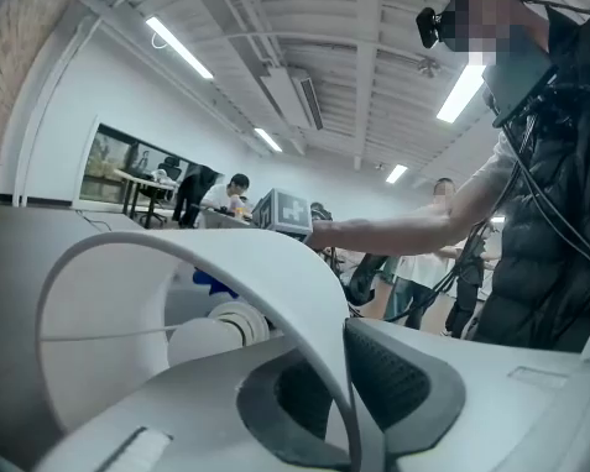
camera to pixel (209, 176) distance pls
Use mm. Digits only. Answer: 2301
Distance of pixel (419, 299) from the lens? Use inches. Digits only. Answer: 44.8
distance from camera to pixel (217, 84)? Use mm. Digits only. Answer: 2961
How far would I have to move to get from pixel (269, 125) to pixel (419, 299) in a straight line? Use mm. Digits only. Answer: 4635
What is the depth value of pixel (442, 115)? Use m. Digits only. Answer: 1.255
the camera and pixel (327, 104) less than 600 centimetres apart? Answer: Yes
